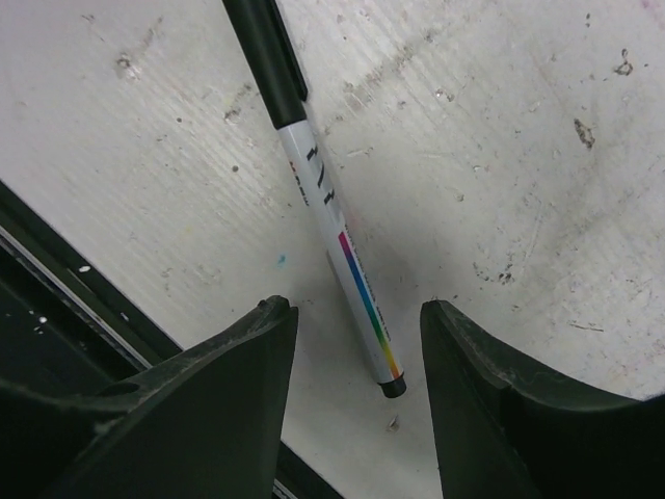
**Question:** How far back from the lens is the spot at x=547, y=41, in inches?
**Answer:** The camera is 5.4 in from the spot at x=547, y=41.

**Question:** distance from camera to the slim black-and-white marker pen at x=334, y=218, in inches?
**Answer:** Around 6.0 in.

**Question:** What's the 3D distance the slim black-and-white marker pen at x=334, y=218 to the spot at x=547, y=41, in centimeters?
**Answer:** Around 8.8 cm, point to point.

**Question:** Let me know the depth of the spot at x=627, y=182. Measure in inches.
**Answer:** Around 5.7 in.

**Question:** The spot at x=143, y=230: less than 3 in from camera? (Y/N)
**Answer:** N.

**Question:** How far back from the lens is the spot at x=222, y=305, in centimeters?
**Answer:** The spot at x=222, y=305 sits about 16.6 cm away.

